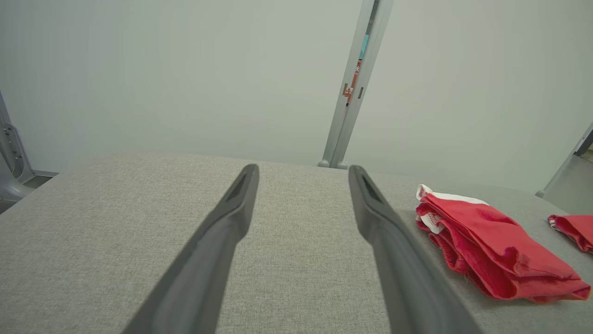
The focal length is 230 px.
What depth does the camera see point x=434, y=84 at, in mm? 698 mm
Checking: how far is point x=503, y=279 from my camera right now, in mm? 222 mm
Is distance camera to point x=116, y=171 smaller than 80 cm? Yes
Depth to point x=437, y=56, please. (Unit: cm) 66 cm
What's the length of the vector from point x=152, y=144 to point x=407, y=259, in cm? 81 cm
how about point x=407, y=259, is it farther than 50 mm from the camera Yes
